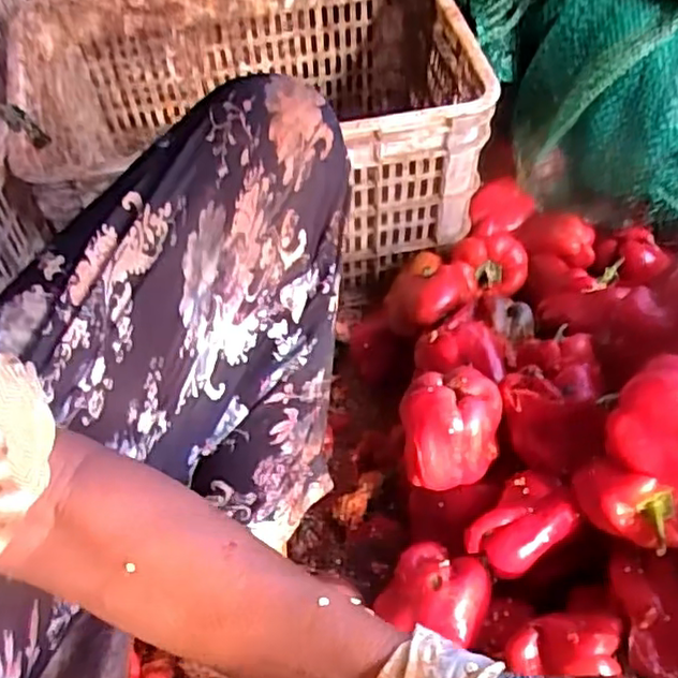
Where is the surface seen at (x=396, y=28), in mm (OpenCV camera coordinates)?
(84, -423, 1078)

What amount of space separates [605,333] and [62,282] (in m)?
0.519

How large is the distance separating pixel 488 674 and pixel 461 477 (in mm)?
379

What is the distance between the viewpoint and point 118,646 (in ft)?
1.452

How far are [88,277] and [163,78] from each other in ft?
2.518

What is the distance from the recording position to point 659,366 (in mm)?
526

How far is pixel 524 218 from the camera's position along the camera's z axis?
1.020 m

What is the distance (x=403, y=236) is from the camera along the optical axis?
0.939m

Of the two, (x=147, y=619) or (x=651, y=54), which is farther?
(x=651, y=54)

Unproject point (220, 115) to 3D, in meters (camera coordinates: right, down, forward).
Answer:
(-0.068, -0.124, 0.440)

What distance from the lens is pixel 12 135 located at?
2.524ft

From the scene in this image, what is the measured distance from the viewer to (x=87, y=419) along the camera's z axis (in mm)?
391

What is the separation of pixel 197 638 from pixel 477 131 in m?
0.675

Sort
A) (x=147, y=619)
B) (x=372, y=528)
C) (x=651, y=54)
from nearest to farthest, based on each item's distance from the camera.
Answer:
(x=147, y=619)
(x=372, y=528)
(x=651, y=54)

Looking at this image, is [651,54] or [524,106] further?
[524,106]

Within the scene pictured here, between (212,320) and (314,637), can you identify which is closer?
(314,637)

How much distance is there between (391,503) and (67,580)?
0.442 m

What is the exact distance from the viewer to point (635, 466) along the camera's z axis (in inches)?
20.28

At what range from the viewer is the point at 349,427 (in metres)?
0.819

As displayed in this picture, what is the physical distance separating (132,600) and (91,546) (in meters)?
0.030

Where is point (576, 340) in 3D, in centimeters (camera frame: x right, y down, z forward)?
(22.4, 0.8, 66.1)

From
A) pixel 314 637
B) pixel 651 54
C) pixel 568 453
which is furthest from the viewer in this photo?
pixel 651 54

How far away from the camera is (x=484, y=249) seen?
2.997ft
